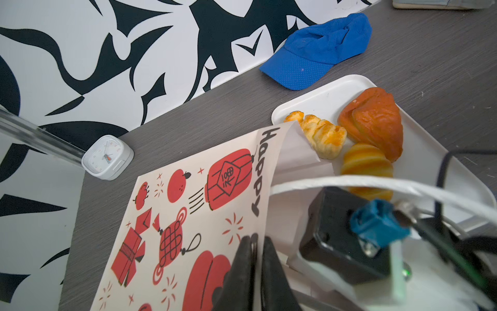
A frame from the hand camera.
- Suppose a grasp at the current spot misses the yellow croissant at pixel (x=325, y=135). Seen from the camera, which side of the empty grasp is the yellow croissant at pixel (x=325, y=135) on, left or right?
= right
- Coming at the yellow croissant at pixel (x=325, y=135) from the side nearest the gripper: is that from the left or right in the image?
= left
